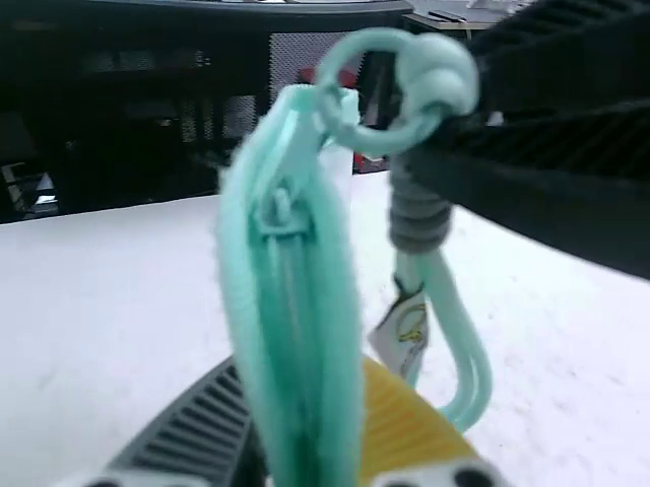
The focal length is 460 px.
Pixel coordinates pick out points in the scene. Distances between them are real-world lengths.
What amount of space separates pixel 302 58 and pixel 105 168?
0.982 ft

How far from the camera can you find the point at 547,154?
0.261 feet

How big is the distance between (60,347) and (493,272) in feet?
1.213

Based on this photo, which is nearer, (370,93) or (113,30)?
(113,30)

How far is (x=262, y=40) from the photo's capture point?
1.674ft

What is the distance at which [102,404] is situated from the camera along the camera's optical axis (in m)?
0.296

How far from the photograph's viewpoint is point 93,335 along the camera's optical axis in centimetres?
34.4

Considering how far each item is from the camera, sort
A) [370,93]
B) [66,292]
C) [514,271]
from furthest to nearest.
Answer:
[370,93] > [514,271] > [66,292]

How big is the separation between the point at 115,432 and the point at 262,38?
1.359 ft

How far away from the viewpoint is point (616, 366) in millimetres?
348

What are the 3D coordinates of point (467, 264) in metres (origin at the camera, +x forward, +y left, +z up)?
(0.446, -0.138, -0.021)

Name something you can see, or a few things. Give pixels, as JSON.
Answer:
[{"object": "zipper", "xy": [276, 218]}]

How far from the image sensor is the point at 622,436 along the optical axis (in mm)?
297

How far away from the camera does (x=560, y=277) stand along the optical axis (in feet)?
1.436

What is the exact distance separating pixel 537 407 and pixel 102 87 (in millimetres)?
533

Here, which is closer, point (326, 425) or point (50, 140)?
point (326, 425)

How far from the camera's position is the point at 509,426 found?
0.299 m

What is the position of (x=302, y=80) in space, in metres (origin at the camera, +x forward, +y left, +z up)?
(0.589, 0.031, 0.209)
